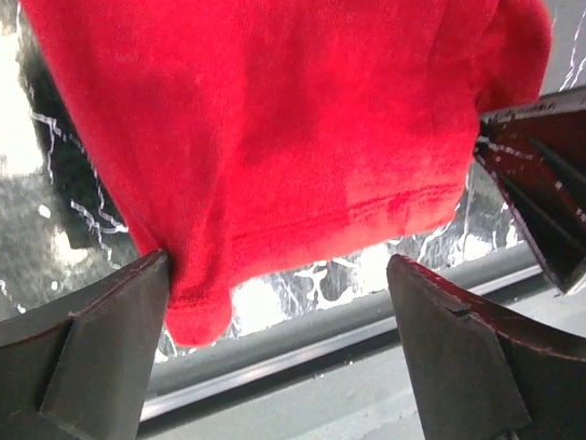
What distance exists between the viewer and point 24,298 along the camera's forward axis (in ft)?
0.492

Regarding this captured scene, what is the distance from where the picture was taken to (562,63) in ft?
0.623

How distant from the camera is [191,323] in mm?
156

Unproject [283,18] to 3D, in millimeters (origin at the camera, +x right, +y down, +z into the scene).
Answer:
(-3, -62, 128)

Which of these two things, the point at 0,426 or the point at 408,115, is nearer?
the point at 0,426

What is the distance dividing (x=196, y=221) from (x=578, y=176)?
123 millimetres

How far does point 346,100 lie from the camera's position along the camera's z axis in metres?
0.148

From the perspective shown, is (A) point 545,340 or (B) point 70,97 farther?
(B) point 70,97

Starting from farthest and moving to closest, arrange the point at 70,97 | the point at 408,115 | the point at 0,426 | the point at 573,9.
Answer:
the point at 573,9 > the point at 408,115 > the point at 70,97 > the point at 0,426

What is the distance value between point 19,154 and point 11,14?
1.58 inches

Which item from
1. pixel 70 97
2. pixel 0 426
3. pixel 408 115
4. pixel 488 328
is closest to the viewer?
pixel 0 426

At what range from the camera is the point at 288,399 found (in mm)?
223

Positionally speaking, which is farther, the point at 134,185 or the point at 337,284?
the point at 337,284

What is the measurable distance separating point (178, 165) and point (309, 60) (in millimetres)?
55

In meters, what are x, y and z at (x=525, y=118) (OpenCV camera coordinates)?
(0.081, -0.035, 0.146)

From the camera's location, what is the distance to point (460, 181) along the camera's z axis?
173 mm

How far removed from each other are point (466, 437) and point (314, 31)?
11.8 centimetres

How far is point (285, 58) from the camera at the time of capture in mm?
136

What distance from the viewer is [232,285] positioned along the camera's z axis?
0.550 feet

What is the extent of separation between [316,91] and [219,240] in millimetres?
62

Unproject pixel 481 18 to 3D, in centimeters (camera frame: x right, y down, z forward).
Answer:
(6.8, -7.2, 14.9)

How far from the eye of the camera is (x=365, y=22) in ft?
0.443

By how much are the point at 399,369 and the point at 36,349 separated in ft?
0.706
